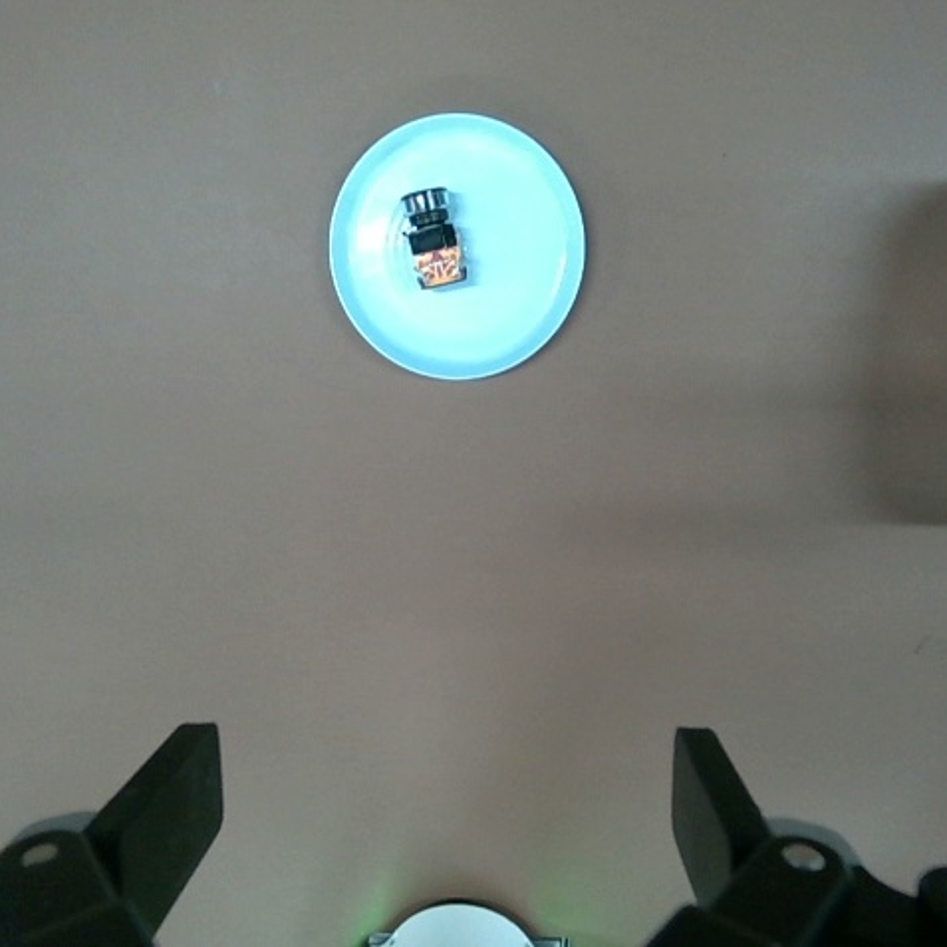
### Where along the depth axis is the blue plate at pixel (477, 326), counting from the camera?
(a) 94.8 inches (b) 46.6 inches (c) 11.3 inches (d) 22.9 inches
d

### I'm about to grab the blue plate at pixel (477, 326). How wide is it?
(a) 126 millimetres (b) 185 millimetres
b

